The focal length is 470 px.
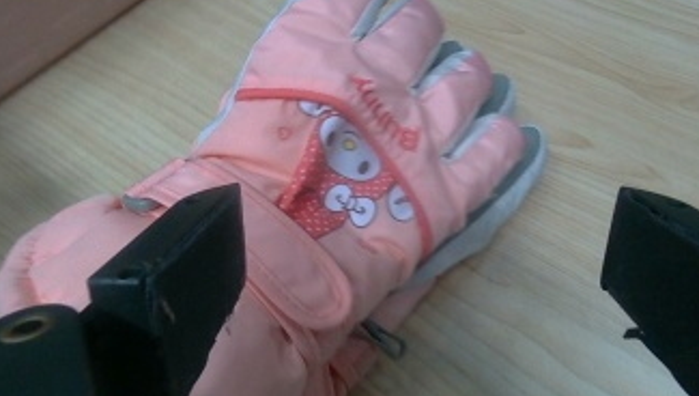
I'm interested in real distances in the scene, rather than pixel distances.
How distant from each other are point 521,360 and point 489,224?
0.057 meters

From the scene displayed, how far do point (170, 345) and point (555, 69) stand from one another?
26.7 cm

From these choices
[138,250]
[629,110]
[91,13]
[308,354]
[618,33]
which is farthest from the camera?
[91,13]

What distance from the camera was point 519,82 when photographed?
0.873 feet

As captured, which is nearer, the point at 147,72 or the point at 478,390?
the point at 478,390

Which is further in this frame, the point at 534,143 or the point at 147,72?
the point at 147,72

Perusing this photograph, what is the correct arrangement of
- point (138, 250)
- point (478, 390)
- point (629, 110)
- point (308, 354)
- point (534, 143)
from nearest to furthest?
point (138, 250) < point (308, 354) < point (478, 390) < point (534, 143) < point (629, 110)

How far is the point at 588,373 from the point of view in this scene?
184 mm

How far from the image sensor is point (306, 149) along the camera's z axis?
153mm

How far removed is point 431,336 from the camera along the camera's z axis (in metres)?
0.198

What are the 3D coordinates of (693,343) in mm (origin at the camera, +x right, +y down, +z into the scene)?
(54, 23, 70)

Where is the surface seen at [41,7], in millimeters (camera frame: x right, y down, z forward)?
(-180, -112, 282)

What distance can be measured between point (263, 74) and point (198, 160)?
0.036 metres

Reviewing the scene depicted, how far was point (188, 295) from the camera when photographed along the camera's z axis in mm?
75

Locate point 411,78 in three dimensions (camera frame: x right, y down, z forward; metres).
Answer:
(0.025, -0.047, 0.181)

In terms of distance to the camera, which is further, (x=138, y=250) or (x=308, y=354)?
(x=308, y=354)

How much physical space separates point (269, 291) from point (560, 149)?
7.03 inches

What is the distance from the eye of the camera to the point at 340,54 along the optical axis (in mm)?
165

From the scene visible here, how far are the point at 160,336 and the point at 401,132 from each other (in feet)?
0.389

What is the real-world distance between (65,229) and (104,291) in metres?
0.068

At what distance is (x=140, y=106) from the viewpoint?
283 mm

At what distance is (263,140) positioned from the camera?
0.506 feet

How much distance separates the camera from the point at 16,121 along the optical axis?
0.285 meters
